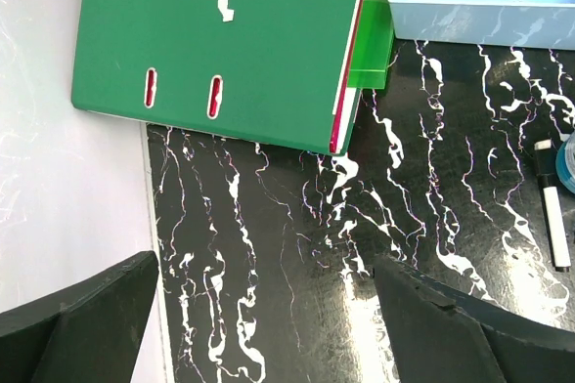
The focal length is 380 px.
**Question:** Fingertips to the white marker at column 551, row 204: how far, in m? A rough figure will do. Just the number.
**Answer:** 0.29

